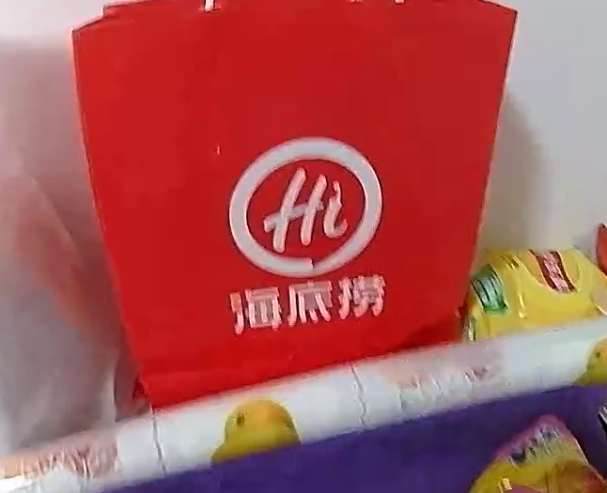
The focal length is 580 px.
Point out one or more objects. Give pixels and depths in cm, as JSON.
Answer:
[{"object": "red bag", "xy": [288, 201], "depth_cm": 31.6}]

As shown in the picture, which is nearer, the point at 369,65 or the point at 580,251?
the point at 369,65

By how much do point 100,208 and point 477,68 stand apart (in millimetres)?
210

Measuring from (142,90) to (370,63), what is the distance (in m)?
0.11

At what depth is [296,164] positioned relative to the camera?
12.08 inches

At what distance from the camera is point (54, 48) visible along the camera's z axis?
341 mm

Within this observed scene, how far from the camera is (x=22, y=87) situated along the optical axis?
343 mm

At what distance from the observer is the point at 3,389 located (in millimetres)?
298

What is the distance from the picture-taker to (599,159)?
0.48m

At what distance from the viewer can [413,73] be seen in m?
0.29

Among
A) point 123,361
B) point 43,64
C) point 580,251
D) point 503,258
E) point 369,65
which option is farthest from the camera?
point 580,251

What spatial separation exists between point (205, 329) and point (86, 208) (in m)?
0.13

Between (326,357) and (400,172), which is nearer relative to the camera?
(400,172)

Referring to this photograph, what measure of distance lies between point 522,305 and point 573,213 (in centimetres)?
14.4

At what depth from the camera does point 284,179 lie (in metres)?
0.31

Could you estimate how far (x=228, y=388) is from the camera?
370 mm

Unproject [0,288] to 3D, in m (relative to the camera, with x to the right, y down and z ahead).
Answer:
(-0.164, 0.010, 0.282)

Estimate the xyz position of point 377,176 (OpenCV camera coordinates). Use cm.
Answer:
(3.9, -4.0, 32.0)
